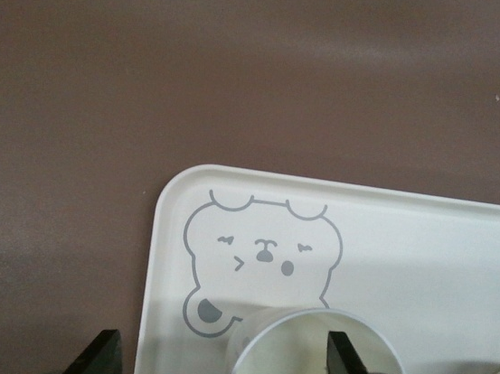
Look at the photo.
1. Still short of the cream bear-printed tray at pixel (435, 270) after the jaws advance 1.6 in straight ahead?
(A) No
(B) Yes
(B)
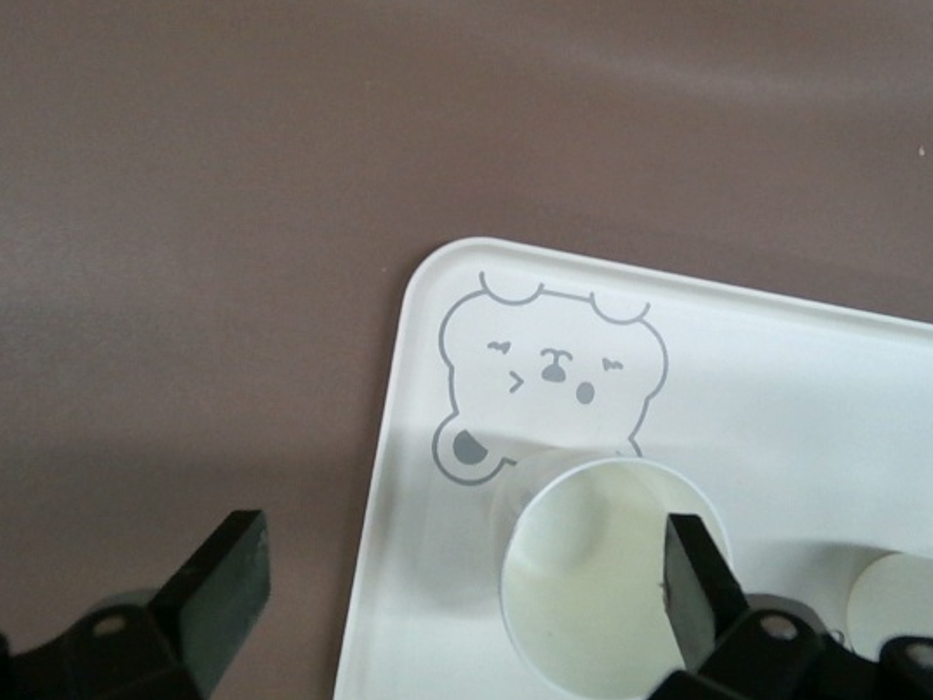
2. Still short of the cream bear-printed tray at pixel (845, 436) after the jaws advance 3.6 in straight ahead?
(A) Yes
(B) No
(A)
